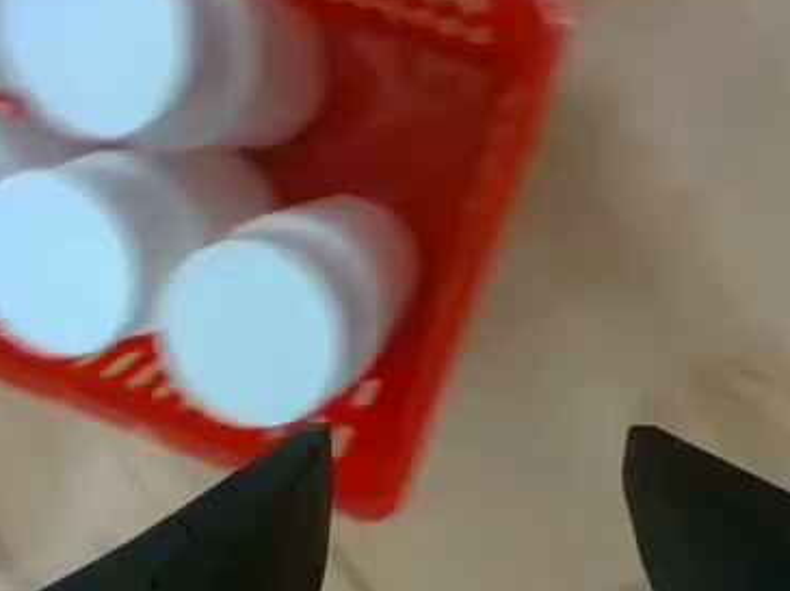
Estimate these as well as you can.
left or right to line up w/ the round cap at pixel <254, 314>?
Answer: left
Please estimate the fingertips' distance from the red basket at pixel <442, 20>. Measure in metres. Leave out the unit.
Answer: 0.107
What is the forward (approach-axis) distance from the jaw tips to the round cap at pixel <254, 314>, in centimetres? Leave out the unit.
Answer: 2.5
